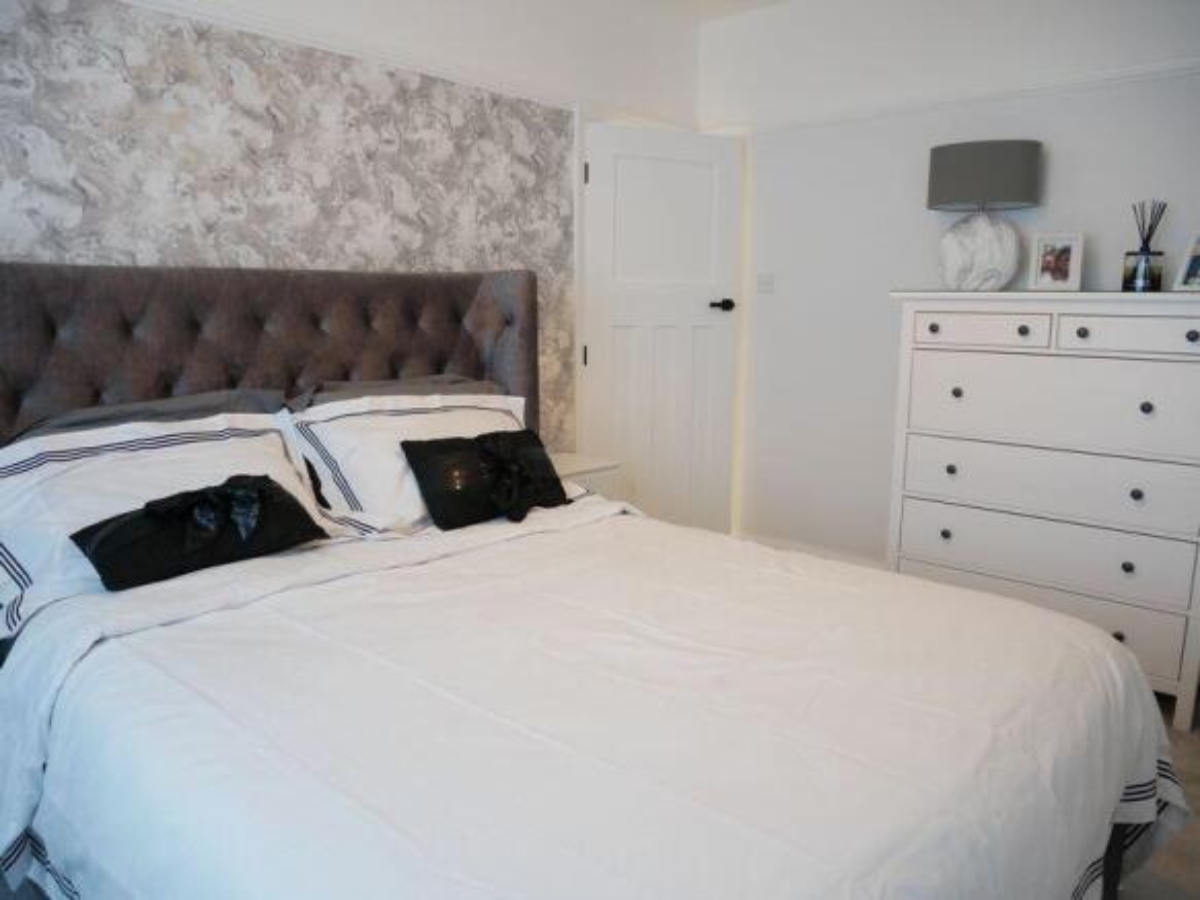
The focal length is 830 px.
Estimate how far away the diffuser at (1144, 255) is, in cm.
263.2
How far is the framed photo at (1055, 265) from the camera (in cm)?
282.7
